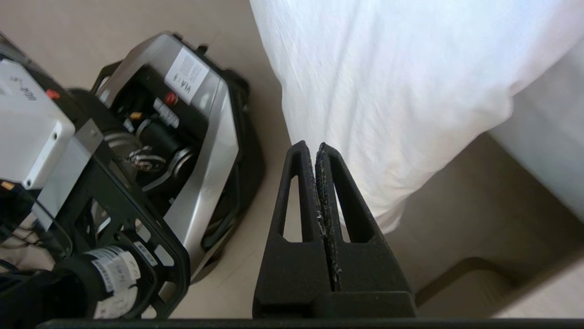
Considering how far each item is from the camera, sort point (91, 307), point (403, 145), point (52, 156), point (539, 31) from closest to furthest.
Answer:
point (539, 31) < point (403, 145) < point (91, 307) < point (52, 156)

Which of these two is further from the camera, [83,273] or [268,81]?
[268,81]

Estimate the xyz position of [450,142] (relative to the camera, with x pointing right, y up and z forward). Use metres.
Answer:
(0.106, 0.017, 0.196)

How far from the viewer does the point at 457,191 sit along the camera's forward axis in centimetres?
71.7

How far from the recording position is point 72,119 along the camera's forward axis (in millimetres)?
493

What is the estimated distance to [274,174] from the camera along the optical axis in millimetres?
893

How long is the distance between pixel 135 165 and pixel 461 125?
50.4cm

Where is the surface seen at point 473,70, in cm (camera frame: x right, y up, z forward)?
(9.9, 5.3, 15.9)

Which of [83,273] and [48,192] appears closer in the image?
[83,273]

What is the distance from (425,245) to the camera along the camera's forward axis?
0.755 m

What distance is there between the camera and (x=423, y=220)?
75.3 centimetres

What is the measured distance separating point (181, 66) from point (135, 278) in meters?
0.492

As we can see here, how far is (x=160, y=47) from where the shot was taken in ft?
2.338

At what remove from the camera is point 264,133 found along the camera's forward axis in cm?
89.5

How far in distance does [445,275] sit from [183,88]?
802 mm

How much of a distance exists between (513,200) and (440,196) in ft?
0.495

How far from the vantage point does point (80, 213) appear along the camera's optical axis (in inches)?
17.70

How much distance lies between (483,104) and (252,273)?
34.91 inches

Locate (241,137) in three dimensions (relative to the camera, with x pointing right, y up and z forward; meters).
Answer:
(-0.118, 0.067, 0.672)

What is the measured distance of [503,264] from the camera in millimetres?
684

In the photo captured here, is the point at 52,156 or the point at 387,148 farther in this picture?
the point at 52,156

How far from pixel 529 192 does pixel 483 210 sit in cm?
10.2

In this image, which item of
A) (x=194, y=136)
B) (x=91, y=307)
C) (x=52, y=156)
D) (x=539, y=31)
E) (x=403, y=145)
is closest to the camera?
(x=539, y=31)
